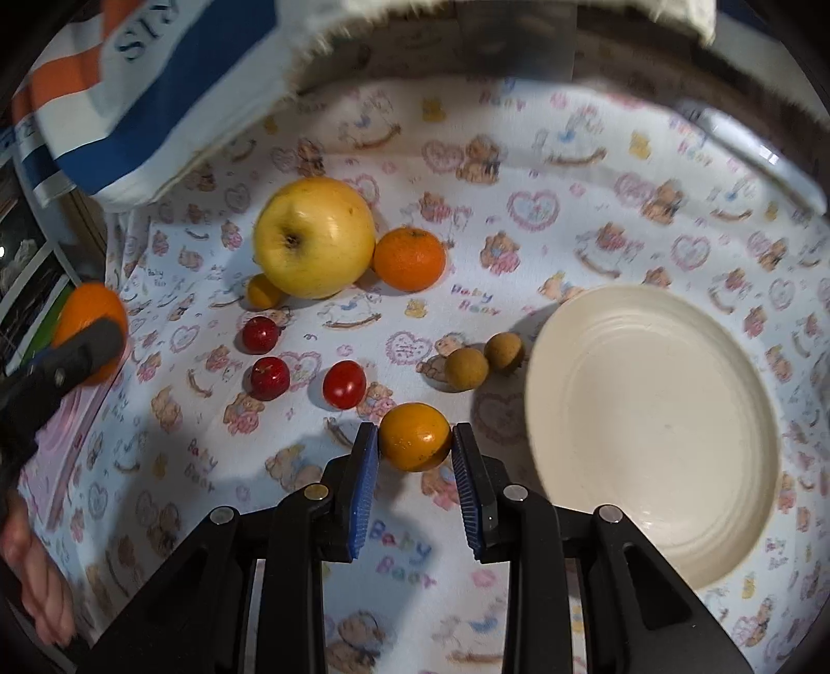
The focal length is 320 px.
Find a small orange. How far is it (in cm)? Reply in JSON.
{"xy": [410, 258], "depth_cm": 20.3}
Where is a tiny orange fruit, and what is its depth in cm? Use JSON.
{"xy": [413, 434], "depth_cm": 11.1}
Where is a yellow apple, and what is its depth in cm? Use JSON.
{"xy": [315, 228], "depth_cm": 17.4}
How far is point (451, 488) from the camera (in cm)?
14.4
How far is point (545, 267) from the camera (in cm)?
22.1
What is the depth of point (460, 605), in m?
0.11
